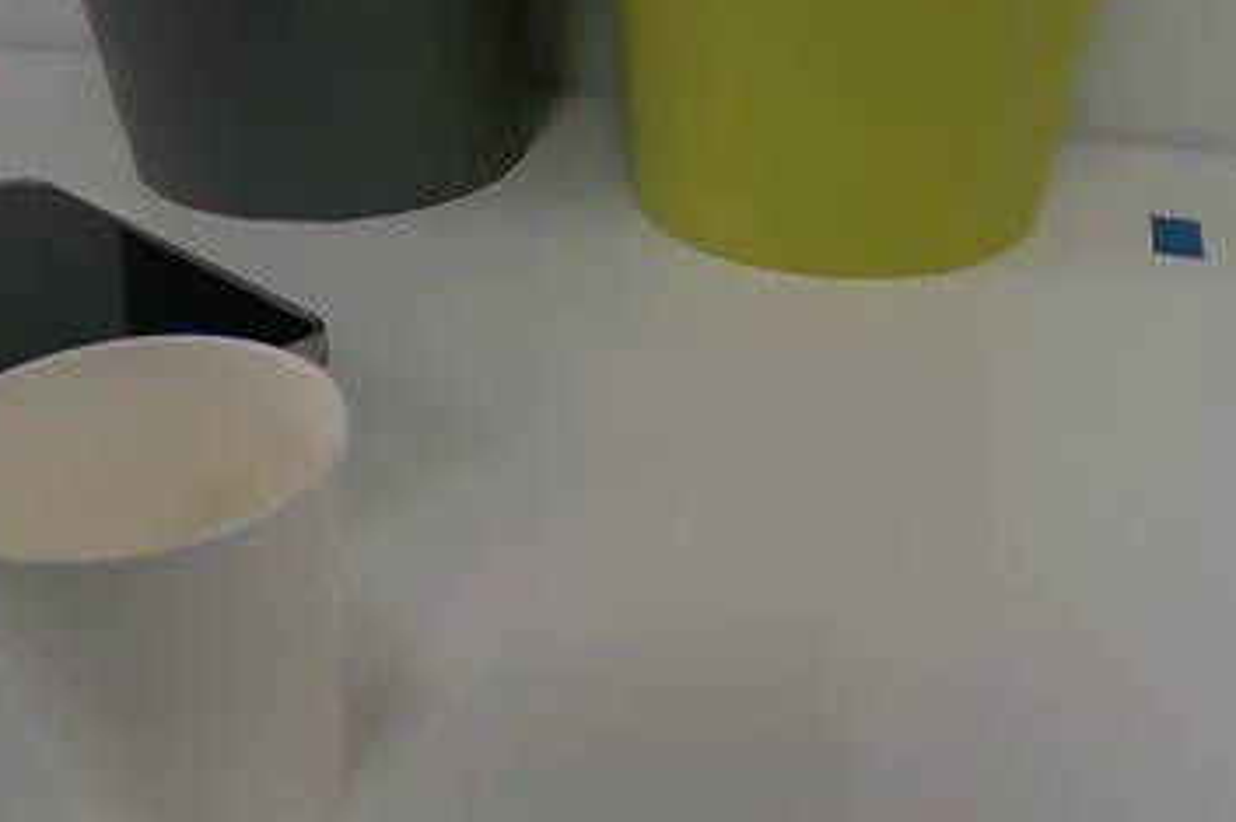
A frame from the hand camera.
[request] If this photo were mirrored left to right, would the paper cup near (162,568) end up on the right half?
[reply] Yes
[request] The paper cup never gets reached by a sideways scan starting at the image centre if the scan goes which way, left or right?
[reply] Right
